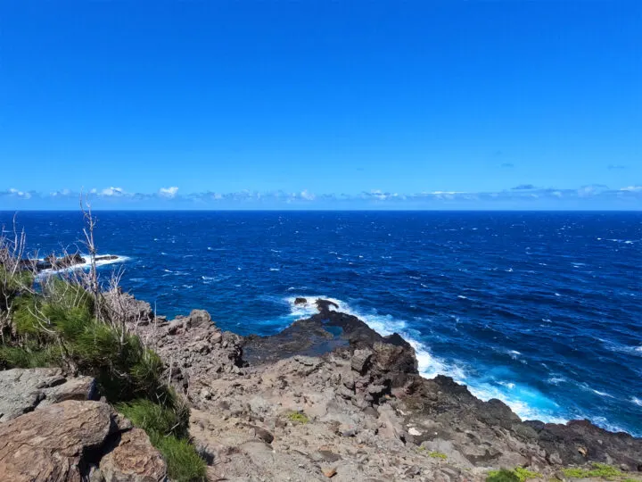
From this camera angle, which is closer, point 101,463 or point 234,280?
point 101,463

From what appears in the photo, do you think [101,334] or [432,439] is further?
[432,439]

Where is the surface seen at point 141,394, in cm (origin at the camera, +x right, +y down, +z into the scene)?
(-630, 537, 1324)

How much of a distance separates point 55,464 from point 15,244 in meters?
12.2

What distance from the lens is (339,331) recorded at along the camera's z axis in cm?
4934

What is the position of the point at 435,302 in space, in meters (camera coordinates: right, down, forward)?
(18.35, 9.78, 60.44)

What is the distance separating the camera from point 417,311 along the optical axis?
5672 cm

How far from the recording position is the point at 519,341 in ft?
150

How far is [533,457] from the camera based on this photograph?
25.5 meters

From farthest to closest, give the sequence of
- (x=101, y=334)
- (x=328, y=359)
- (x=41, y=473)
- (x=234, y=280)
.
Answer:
(x=234, y=280) → (x=328, y=359) → (x=101, y=334) → (x=41, y=473)

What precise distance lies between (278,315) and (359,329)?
43.9 ft

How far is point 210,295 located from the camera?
62.9 meters

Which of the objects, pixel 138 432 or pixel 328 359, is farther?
pixel 328 359

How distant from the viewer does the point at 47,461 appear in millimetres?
8164

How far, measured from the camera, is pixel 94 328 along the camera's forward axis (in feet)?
41.6

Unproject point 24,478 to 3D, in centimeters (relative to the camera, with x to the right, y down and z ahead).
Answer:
(-606, 486, 772)

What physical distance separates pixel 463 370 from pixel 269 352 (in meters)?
20.9

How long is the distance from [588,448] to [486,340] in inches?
747

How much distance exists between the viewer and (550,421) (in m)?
31.6

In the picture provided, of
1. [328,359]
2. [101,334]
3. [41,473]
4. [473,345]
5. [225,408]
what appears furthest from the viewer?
[473,345]

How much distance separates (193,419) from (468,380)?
92.5ft

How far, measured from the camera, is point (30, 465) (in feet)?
26.2

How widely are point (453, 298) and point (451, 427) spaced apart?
35764 mm
